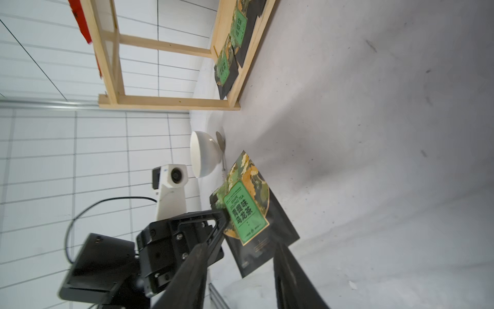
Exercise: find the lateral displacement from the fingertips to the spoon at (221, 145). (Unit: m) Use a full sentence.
The left/right displacement of the spoon at (221, 145) relative to the tool tip is 0.053 m left.

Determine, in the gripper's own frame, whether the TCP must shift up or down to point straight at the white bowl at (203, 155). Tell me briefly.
You'd move down.

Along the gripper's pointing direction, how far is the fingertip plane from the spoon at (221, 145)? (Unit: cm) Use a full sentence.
The fingertips would draw even with the spoon at (221, 145) after a forward move of 35.2 cm.

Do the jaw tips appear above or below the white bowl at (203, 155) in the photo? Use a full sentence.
In the photo, the jaw tips are below the white bowl at (203, 155).

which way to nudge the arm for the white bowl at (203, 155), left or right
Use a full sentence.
In the photo, the white bowl at (203, 155) is found to the left of the gripper.

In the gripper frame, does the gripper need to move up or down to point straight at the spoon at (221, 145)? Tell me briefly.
It's down in the gripper's frame.

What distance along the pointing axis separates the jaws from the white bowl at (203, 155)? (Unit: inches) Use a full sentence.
Depth-wise, along the approach, the white bowl at (203, 155) lies in front of the fingers by 12.1 in.

